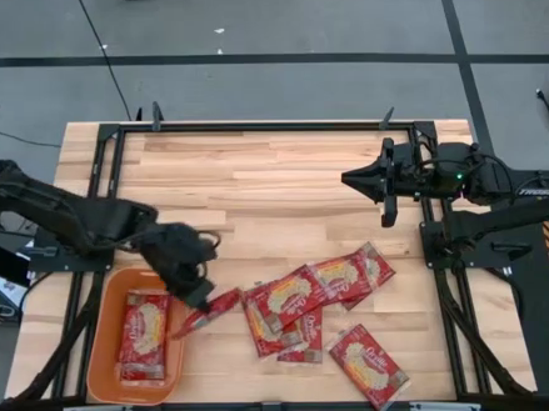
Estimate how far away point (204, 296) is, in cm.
65.6
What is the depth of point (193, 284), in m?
0.666
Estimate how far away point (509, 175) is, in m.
0.705
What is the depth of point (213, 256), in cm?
73.5
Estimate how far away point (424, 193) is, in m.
0.718
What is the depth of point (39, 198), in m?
0.638
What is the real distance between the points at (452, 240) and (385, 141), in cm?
31.9
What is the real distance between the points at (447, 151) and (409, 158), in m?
0.058
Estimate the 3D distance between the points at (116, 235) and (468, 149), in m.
0.583
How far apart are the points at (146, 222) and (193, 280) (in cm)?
12.5
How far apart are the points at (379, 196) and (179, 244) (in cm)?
36.6
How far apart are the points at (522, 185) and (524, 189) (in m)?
0.008
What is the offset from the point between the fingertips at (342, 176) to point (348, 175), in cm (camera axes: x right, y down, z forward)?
1.2, -0.2, 0.1
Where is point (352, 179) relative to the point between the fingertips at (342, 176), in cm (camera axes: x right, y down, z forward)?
1.6, 0.5, -1.6
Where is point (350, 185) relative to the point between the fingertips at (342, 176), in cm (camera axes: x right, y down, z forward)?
1.5, 1.7, -0.7
